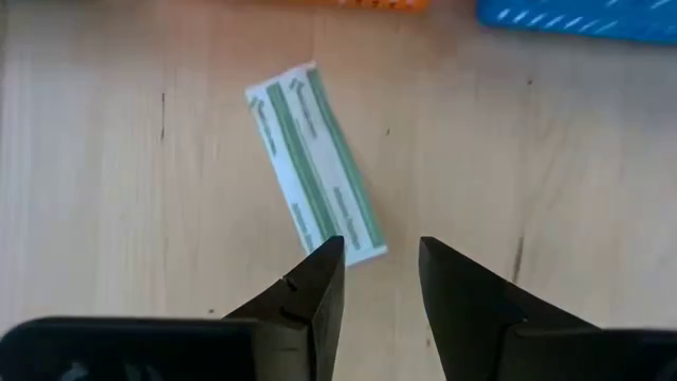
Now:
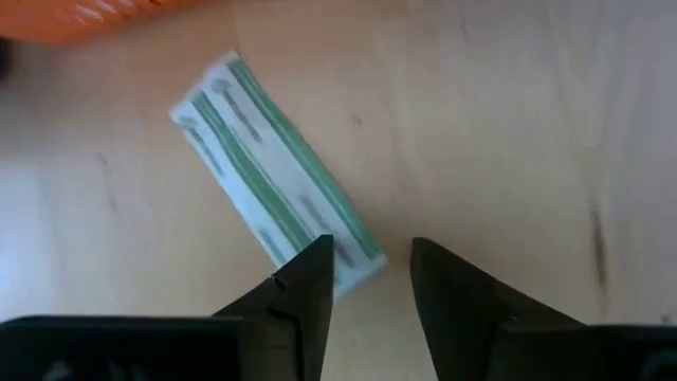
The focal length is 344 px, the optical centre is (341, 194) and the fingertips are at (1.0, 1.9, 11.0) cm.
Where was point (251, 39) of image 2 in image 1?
[326, 52]
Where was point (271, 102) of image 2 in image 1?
[331, 111]
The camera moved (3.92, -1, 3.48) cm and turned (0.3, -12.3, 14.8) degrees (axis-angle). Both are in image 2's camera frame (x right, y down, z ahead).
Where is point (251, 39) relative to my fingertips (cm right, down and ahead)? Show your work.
In image 1: (326, 52)
Lens distortion: small
With the camera's turn undone = (326, 52) rotated by (-0.3, 12.3, -14.8) degrees = (364, 53)
Parallax in x = 364 - 251 = 113 px
Pixels from centre = 364 - 341 = 23 px
Depth = (focal length * move right - pixels from centre * move ahead) / parallax = (344 * 3.92 - 23 * 3.48) / 113 = (1348.48 - 80.04) / 113 = 1268.44 / 113 = 11.2 cm
Right of the camera = (x - centre x) * depth / focal length = (251 - 341) * 11.2 / 344 = -2.9 cm
Down from the camera = (y - centre y) * depth / focal length = (39 - 194) * 11.2 / 344 = -5.0 cm
From the fingertips = (right, down, depth) - fingertips = (-2.9, -5.0, 11.2) - (1.0, 1.9, 11.0) = (-3.9, -6.9, 0.2) cm
Would the fingertips close on that exact spot? no
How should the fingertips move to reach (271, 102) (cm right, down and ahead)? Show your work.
In image 1: (331, 111)
Lens distortion: small
With the camera's turn undone = (331, 111) rotated by (-0.3, 12.3, -14.8) degrees = (384, 108)
Parallax in x = 384 - 271 = 113 px
Pixels from centre = 384 - 341 = 43 px
Depth = (focal length * move right - pixels from centre * move ahead) / parallax = (344 * 3.92 - 43 * 3.48) / 113 = (1348.48 - 149.64) / 113 = 1198.84 / 113 = 10.6 cm
Right of the camera = (x - centre x) * depth / focal length = (271 - 341) * 10.6 / 344 = -2.2 cm
Down from the camera = (y - centre y) * depth / focal length = (102 - 194) * 10.6 / 344 = -2.8 cm
From the fingertips = (right, down, depth) - fingertips = (-2.2, -2.8, 10.6) - (1.0, 1.9, 11.0) = (-3.2, -4.7, -0.4) cm
Would the fingertips close on that exact spot? no
